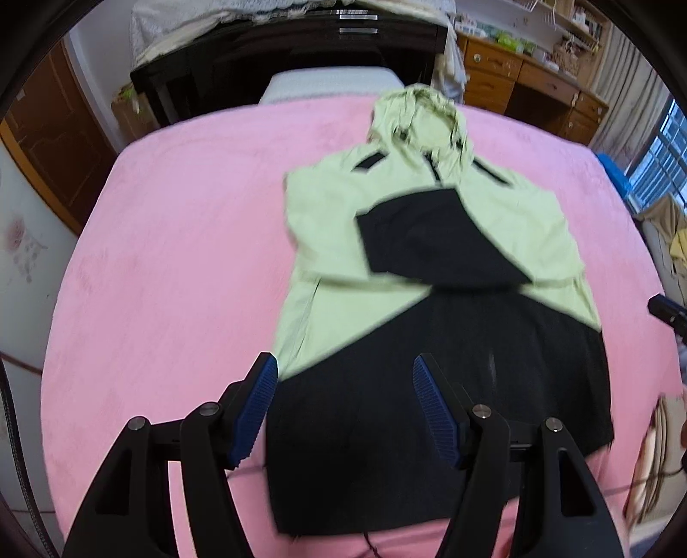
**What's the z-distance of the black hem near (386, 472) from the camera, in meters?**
About 0.237 m

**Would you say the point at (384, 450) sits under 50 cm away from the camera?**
Yes

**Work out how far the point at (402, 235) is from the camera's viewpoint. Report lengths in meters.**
About 0.345 m

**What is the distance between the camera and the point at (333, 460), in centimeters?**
About 24.4 cm

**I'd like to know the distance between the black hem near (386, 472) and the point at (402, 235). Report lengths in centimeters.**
About 29.7 cm

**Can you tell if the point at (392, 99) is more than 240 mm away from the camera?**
Yes

